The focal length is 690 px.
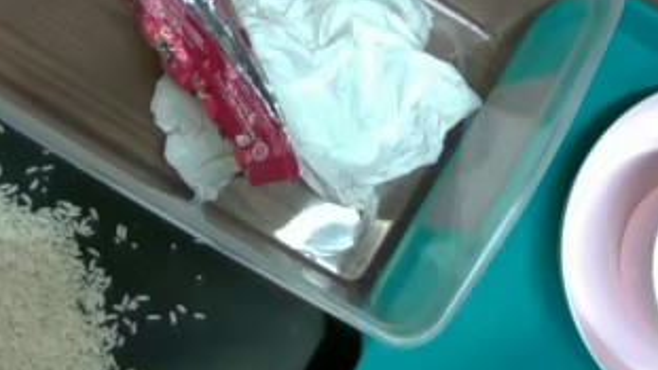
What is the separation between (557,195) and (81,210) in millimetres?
259

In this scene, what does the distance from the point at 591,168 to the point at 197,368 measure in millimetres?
234

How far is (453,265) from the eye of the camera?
299 millimetres

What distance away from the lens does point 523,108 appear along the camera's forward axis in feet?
1.079

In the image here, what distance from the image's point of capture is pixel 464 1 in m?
0.382

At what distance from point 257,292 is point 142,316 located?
0.061 meters

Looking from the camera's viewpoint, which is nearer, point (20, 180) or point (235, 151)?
point (235, 151)

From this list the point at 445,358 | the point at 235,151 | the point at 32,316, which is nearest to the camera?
the point at 235,151

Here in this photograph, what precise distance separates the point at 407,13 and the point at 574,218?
14.1cm

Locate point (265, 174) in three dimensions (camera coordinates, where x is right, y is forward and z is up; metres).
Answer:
(-0.030, 0.316, 0.005)

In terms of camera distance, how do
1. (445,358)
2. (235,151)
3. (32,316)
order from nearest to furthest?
(235,151), (32,316), (445,358)

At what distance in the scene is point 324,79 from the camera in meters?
0.343

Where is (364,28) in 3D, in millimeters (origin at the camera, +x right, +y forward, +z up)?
(17, 348, 79)

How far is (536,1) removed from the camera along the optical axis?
1.155ft

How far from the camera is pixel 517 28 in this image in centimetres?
38.9

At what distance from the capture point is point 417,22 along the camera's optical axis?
0.357 metres

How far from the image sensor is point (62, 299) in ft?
1.125

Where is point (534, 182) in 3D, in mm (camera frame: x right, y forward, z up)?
(82, 293, 1)

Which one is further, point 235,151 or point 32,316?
point 32,316

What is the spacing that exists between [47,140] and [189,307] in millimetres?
127

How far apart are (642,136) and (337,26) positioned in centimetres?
18.0

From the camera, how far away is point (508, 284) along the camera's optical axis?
1.283 ft

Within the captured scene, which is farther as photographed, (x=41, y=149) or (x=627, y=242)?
(x=627, y=242)
